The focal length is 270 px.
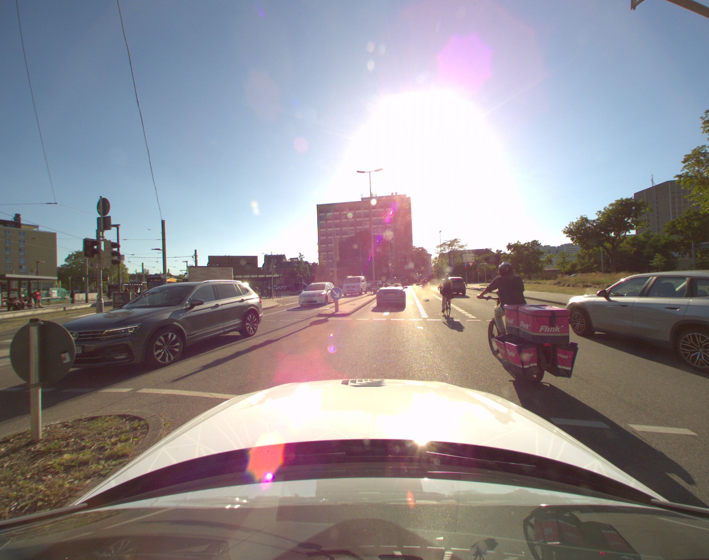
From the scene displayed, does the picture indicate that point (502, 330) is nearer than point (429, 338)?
Yes

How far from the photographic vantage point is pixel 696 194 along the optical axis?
24.4 m

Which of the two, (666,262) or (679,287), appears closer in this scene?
(679,287)

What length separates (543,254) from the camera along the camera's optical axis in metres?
73.7

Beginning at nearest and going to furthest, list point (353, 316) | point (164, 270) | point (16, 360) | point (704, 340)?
1. point (704, 340)
2. point (16, 360)
3. point (353, 316)
4. point (164, 270)

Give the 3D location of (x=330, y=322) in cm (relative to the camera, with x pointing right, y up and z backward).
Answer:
(-106, -161, -982)

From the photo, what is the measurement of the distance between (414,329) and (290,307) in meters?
10.8

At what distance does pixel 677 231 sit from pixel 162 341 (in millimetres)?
111691

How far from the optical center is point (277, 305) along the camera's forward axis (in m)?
18.5

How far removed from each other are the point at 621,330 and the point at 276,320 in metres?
10.7

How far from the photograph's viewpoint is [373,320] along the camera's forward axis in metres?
10.0

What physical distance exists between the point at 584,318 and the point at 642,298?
1.62m

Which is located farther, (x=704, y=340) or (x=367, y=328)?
(x=367, y=328)

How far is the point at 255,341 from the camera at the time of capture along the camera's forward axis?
6814 mm

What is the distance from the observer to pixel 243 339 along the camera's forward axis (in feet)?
24.2

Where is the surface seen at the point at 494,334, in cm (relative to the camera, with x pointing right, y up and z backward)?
(267, -109, -523)

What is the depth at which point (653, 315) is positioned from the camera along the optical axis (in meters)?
4.97

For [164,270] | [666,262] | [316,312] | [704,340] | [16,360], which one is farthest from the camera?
[666,262]

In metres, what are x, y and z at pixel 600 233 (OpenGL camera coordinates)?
(33.37, 6.18, -36.67)

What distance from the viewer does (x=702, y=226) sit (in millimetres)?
64412

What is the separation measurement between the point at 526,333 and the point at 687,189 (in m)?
37.1

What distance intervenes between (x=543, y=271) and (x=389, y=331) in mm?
85670

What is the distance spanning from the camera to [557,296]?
1803cm
